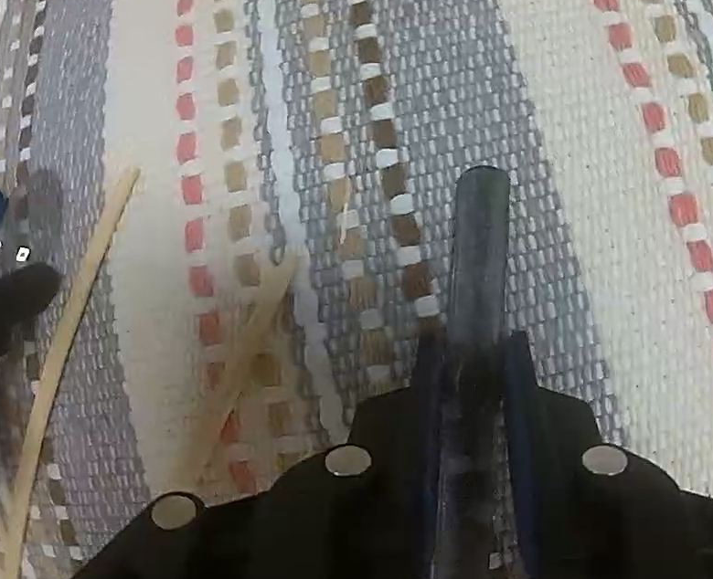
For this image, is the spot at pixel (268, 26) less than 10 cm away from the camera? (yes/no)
No.

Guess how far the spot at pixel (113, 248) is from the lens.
15.5 cm.

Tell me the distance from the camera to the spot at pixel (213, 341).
14.4 cm.

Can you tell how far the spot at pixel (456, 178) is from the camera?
13.4 cm.

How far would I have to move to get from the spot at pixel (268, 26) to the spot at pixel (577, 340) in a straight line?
12.2 cm.

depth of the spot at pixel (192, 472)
14.1 cm.

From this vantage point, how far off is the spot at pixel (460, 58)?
13.8 cm.

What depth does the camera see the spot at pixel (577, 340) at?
12.4 cm.

